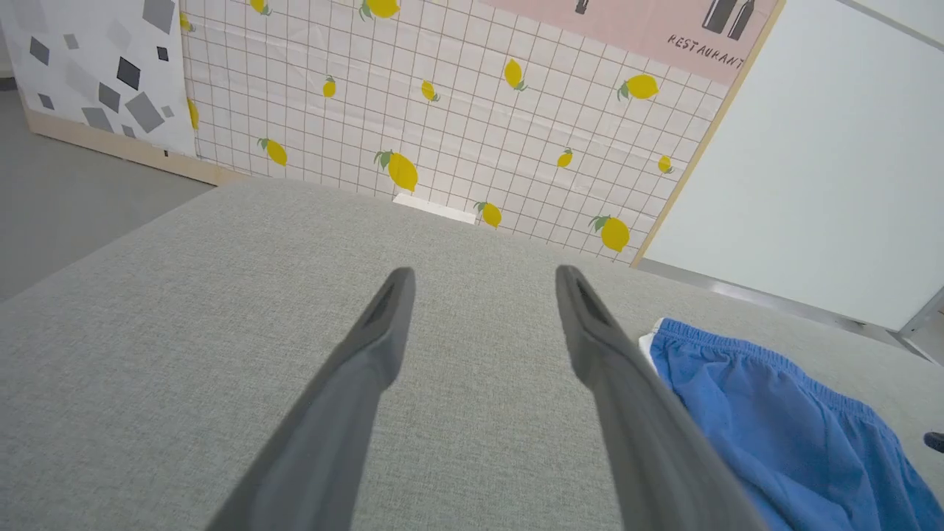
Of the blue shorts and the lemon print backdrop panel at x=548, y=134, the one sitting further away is the lemon print backdrop panel.
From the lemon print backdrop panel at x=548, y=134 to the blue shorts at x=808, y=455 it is 29.4 inches.
